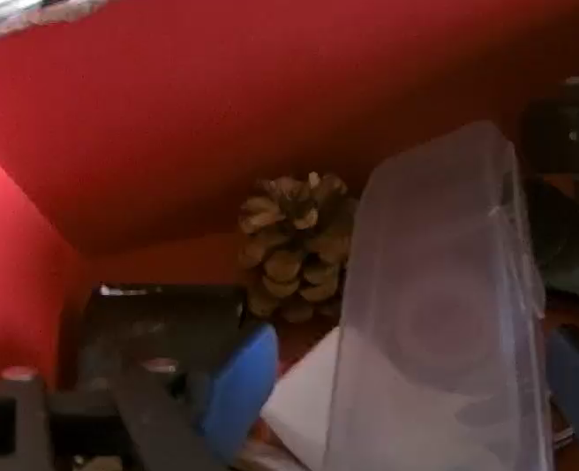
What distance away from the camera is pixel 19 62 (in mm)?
181

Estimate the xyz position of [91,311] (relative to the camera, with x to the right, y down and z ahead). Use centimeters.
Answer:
(-7.5, 2.9, 23.9)

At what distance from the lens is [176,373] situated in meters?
0.108

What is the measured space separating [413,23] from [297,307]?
0.330 feet

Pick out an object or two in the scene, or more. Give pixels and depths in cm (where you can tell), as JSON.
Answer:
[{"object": "red cardboard box", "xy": [227, 110], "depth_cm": 20.7}, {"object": "pine cone", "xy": [297, 243], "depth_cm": 21.8}, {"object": "clear plastic case", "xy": [447, 340]}]

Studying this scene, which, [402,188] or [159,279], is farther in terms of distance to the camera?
[159,279]

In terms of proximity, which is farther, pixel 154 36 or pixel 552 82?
pixel 552 82

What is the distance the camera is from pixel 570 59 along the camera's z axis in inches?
7.69

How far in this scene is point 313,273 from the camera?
215mm

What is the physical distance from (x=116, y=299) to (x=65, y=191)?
1.71 inches

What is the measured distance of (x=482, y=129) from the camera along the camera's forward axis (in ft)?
0.705

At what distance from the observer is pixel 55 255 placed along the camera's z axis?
0.819 ft

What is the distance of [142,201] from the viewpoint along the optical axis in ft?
0.791

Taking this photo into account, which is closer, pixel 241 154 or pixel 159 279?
pixel 241 154

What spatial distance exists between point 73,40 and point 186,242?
105 millimetres

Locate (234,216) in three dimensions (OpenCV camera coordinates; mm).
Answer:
(-21, -7, 254)

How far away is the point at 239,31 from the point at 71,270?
131 millimetres

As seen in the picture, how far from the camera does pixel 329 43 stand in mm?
185
